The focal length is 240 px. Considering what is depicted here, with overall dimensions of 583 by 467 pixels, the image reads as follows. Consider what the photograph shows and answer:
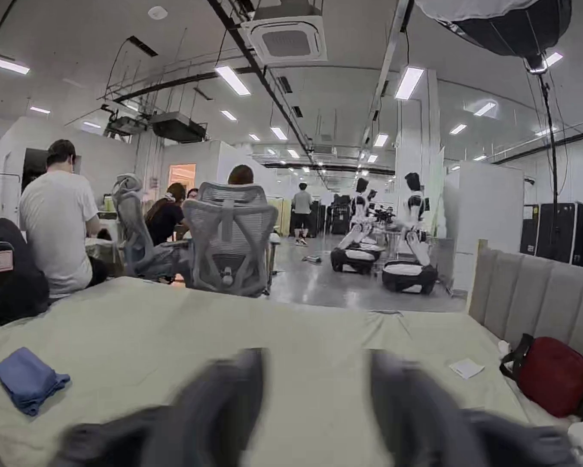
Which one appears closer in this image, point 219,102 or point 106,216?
point 106,216

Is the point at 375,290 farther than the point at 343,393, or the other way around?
the point at 375,290

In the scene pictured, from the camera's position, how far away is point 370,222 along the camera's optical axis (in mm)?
3651

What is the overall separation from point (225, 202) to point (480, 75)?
22.837 ft

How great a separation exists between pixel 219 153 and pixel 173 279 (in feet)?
18.96

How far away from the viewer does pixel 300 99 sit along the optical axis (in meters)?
7.15

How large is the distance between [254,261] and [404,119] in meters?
5.81

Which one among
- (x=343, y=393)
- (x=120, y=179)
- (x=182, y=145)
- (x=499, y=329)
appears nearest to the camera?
(x=343, y=393)

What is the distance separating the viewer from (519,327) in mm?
550

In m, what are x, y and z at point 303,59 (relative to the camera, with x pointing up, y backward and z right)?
(2.583, -3.051, 0.100)

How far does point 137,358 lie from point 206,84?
7.91 meters

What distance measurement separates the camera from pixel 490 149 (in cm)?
576.0

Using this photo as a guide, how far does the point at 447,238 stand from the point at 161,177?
26.065 ft

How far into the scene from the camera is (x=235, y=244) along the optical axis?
1313mm

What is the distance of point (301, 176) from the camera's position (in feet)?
25.72

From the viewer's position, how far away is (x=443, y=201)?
3286 millimetres

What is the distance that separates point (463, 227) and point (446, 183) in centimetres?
91.4

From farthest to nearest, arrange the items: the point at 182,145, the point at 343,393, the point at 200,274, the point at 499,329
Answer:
the point at 182,145, the point at 200,274, the point at 499,329, the point at 343,393

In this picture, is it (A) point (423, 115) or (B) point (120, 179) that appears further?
(A) point (423, 115)

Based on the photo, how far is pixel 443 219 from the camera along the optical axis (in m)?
3.16

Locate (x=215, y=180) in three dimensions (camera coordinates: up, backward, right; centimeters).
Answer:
(152.7, -684.6, -223.7)

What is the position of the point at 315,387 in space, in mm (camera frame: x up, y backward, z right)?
(-380, -527, 52)

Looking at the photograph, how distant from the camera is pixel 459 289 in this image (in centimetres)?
260.2
